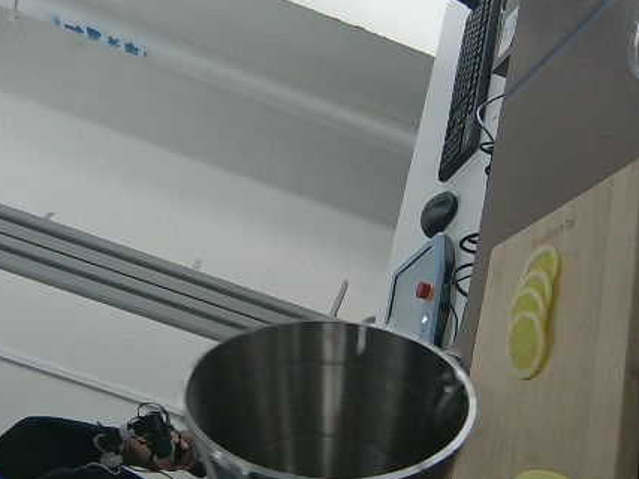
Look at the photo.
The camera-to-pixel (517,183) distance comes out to 812 mm.
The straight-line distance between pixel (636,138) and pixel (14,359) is 2397 mm.
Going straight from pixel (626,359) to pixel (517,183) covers 347 mm.
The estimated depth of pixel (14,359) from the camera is 2489 mm.
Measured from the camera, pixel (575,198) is 640 mm away.
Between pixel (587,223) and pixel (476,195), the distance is 611 mm.
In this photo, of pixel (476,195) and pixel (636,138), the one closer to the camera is pixel (636,138).
